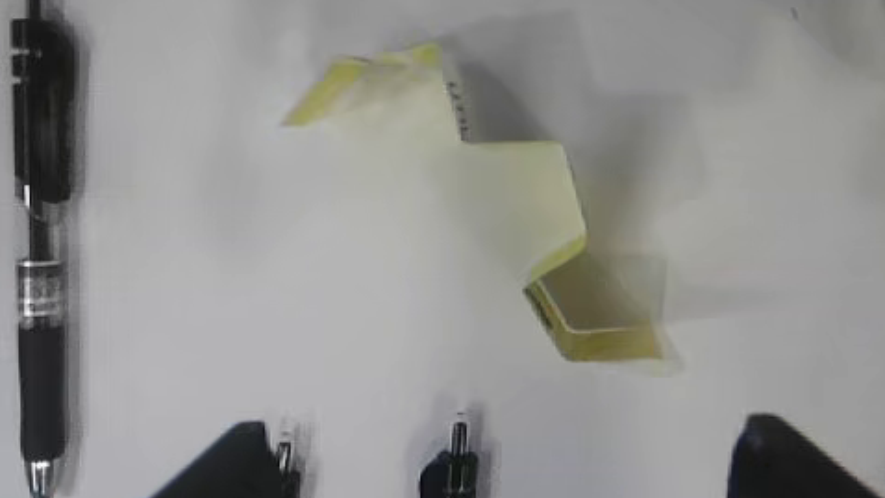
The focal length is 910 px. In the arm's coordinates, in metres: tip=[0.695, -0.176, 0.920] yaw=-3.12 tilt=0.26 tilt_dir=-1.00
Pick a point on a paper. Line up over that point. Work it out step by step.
Paper: at (530, 200)
Where the gripper would land: (552, 253)
Offset right in the picture ≈ -0.007 m
Offset up in the picture ≈ 0.014 m
Picture right, in the arm's axes = (cos(yaw), sin(yaw)) = (cos(-3.12), sin(-3.12)) = (-1.000, -0.022)
Picture up, in the arm's axes = (-sin(yaw), cos(yaw)) = (0.022, -1.000)
Move = offset right × picture right + offset up × picture up = -0.007 × (-1.000, -0.022) + 0.014 × (0.022, -1.000) = (0.007, -0.014) m
New position = tip + move = (0.695, -0.176) + (0.007, -0.014) = (0.702, -0.190) m
Length of the move = √(0.007² + (-0.014)²) = 0.016 m
Lined up before the move (within 0.02 m)? 0.016 < 0.02, so yes
